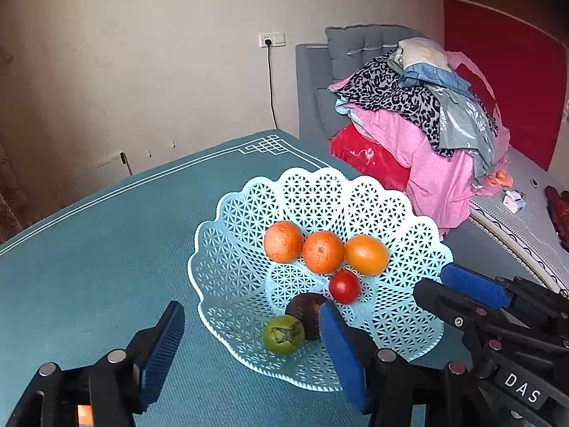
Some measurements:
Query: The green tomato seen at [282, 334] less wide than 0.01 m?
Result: no
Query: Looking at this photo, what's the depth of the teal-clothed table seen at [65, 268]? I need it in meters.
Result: 0.269 m
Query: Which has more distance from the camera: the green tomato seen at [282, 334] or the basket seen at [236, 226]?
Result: the basket
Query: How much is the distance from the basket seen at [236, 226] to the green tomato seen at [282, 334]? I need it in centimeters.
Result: 11.8 cm
